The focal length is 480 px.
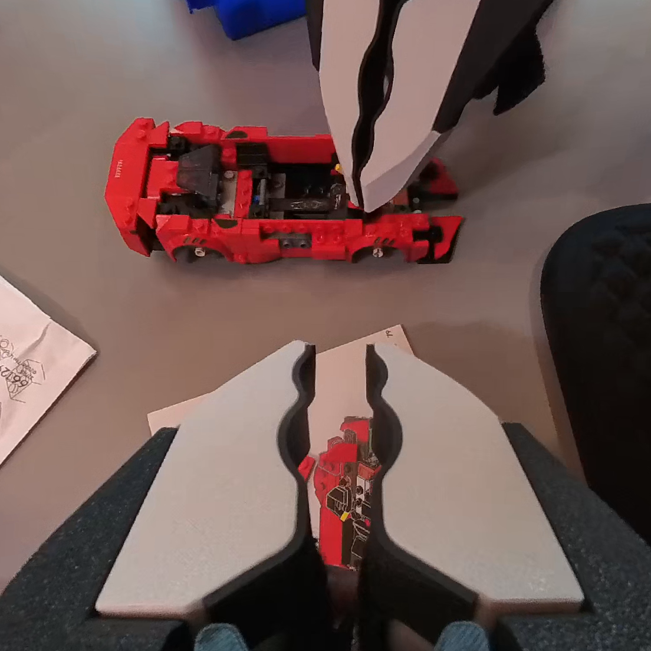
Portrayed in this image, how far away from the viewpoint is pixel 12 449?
8.59 inches

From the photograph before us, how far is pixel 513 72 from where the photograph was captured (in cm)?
18.6

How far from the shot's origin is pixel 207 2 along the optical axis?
303 mm

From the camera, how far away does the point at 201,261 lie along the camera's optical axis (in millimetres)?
257

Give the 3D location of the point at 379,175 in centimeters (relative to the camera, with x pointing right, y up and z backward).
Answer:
(2.3, 6.0, -20.6)

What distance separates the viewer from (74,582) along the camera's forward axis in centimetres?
6.4

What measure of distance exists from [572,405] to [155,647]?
0.194 meters

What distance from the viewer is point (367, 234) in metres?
0.228

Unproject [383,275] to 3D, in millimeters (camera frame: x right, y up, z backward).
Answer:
(31, 23, -245)

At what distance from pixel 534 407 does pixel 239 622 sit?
0.590 feet

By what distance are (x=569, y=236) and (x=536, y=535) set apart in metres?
0.198

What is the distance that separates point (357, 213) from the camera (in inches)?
9.45

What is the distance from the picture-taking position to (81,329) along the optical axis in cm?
24.6

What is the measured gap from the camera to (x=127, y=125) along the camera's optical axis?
1.000 feet

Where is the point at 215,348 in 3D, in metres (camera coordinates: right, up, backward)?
(-0.053, -0.013, -0.234)
